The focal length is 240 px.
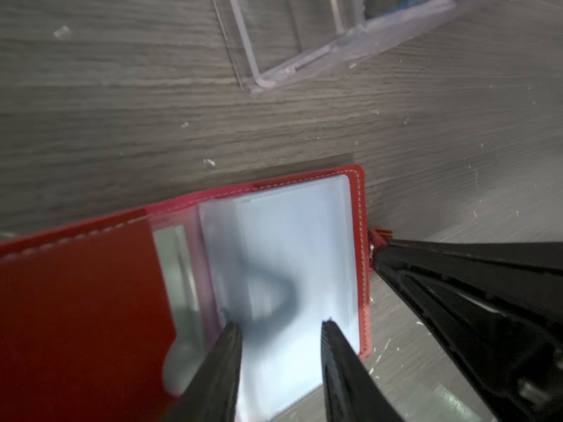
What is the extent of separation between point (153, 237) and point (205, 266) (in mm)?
22

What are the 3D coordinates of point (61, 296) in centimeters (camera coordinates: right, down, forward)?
(-6.8, 2.5, 7.2)

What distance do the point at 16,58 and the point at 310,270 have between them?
11.8cm

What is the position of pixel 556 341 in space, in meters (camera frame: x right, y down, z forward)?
(0.087, 0.039, 0.077)

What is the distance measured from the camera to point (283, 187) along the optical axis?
99 mm

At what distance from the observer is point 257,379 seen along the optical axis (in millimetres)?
103

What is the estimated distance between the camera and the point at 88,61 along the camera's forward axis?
0.227 ft

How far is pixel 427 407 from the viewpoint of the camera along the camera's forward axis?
0.675ft

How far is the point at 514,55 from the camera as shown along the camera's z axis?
0.639 ft

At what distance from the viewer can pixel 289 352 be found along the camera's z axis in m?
0.11

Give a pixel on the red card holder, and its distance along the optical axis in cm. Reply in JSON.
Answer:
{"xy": [42, 310], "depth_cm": 7.0}

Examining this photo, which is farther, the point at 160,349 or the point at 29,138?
the point at 160,349

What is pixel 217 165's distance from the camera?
9.3cm

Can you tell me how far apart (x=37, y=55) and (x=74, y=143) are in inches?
0.92

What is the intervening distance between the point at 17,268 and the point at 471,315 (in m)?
0.16

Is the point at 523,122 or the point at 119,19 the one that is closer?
the point at 119,19

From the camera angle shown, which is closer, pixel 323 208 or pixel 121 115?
pixel 121 115

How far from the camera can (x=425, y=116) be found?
151 millimetres
